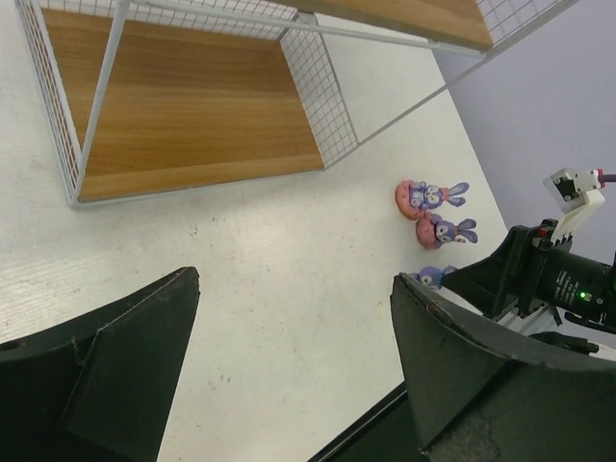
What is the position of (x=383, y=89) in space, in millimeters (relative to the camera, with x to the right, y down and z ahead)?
(134, -252, 649)

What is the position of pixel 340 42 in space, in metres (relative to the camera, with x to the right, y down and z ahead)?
(0.056, -0.314, 0.614)

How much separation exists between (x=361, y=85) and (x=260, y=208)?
12.28 inches

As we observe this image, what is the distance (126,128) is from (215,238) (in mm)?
135

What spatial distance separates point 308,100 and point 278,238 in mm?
213

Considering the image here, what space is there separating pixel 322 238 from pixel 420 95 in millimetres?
405

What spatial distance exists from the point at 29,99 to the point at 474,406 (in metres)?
0.41

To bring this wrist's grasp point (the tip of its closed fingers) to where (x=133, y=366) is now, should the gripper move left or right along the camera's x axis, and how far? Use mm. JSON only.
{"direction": "left", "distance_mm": 39}

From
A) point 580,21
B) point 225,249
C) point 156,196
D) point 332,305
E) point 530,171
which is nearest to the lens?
point 156,196

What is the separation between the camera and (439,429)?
0.308ft

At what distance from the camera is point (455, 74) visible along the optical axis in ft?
2.69

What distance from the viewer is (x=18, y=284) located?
0.29m

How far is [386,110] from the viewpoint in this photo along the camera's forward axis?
0.64m

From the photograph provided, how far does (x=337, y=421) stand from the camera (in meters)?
0.42

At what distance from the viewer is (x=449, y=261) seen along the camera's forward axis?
2.056 ft

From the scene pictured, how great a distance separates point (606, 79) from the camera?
638 millimetres

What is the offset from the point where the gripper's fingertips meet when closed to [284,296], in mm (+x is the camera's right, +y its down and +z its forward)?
(-19, 52, 277)

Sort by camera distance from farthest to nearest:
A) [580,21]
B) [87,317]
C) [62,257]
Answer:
[580,21] → [62,257] → [87,317]

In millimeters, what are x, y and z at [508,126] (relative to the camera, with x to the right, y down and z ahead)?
(416, -223, 769)

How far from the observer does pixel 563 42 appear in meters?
0.67

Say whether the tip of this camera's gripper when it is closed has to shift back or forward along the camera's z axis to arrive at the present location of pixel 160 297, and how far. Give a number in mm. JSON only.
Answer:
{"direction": "back", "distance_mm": 36}

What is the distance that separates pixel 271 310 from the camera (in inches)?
16.26

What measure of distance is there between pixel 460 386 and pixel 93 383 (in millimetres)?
78

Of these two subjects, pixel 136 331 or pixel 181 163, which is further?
pixel 181 163

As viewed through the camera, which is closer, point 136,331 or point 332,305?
point 136,331

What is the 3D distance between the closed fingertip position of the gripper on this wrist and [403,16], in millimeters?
195

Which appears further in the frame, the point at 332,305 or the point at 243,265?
the point at 332,305
